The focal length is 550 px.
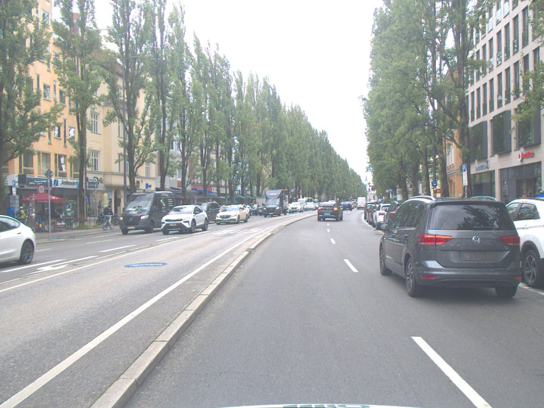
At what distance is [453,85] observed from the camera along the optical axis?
32810 mm

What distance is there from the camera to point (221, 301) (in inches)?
341

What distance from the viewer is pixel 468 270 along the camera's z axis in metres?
8.07

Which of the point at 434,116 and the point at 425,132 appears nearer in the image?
the point at 434,116

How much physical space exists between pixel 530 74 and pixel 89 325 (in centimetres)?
1657

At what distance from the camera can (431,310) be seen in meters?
7.94

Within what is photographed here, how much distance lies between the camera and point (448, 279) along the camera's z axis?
797 cm

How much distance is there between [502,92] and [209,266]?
39.5 m

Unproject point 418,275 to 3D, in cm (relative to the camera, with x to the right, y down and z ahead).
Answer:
(234, 109, 872)

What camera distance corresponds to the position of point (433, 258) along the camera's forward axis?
828cm

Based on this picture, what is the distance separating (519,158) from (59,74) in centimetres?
3638

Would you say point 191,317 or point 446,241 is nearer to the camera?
point 191,317

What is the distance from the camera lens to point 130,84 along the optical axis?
65.5m

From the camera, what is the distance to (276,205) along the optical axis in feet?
217

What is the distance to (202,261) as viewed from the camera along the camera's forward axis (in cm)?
1410

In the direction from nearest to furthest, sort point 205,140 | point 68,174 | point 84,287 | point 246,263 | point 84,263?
point 84,287 → point 246,263 → point 84,263 → point 68,174 → point 205,140

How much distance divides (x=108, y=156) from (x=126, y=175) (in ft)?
31.9

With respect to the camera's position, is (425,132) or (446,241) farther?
(425,132)

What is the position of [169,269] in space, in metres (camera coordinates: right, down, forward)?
(-2.27, 1.38, 12.26)

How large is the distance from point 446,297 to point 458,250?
977 mm

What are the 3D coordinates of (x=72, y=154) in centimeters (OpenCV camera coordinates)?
(-1895, -445, 5305)

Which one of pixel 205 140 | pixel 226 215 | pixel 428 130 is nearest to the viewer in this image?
pixel 428 130

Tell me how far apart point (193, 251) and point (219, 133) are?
56.2 m
